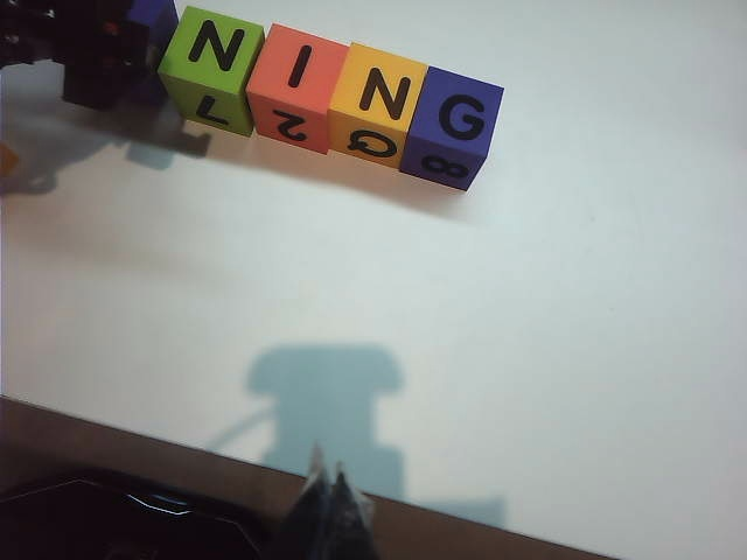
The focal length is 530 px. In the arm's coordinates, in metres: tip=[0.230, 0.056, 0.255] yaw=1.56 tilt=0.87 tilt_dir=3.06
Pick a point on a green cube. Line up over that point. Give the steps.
Green cube: at (211, 55)
Going straight down, the gripper lands at: (334, 460)
Offset right in the picture: about -0.087 m
Offset up in the picture: about 0.234 m
Picture right, in the arm's axes = (cos(yaw), sin(yaw)) = (cos(1.56), sin(1.56)) = (0.011, 1.000)
Picture up, in the arm's axes = (-sin(yaw), cos(yaw)) = (-1.000, 0.011)
Move = offset right * picture right + offset up * picture up = -0.087 * (0.011, 1.000) + 0.234 * (-1.000, 0.011) = (-0.235, -0.084) m
Goal = tip + move = (0.230, 0.056) + (-0.235, -0.084) = (-0.005, -0.028) m
Length of the move = sqrt((-0.235)^2 + (-0.084)^2) = 0.250 m
Lined up before the move (within 0.02 m)? 0.250 >= 0.02, so no
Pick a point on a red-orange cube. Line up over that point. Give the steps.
Red-orange cube: at (292, 84)
Going straight down, the gripper lands at: (334, 460)
Offset right in the picture: about -0.036 m
Offset up in the picture: about 0.219 m
Picture right, in the arm's axes = (cos(yaw), sin(yaw)) = (cos(1.56), sin(1.56)) = (0.011, 1.000)
Picture up, in the arm's axes = (-sin(yaw), cos(yaw)) = (-1.000, 0.011)
Move = offset right * picture right + offset up * picture up = -0.036 * (0.011, 1.000) + 0.219 * (-1.000, 0.011) = (-0.219, -0.034) m
Goal = tip + move = (0.230, 0.056) + (-0.219, -0.034) = (0.011, 0.022) m
Length of the move = sqrt((-0.219)^2 + (-0.034)^2) = 0.222 m
Lined up before the move (within 0.02 m)? 0.222 >= 0.02, so no
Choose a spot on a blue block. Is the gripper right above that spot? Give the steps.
Blue block: at (449, 134)
Going straight down, the gripper lands at: (334, 460)
Offset right in the picture: about 0.062 m
Offset up in the picture: about 0.194 m
Picture right, in the arm's axes = (cos(yaw), sin(yaw)) = (cos(1.56), sin(1.56)) = (0.011, 1.000)
Picture up, in the arm's axes = (-sin(yaw), cos(yaw)) = (-1.000, 0.011)
Move = offset right * picture right + offset up * picture up = 0.062 * (0.011, 1.000) + 0.194 * (-1.000, 0.011) = (-0.193, 0.064) m
Goal = tip + move = (0.230, 0.056) + (-0.193, 0.064) = (0.037, 0.120) m
Length of the move = sqrt((-0.193)^2 + 0.064^2) = 0.203 m
Lined up (within 0.02 m)? 0.203 >= 0.02, so no
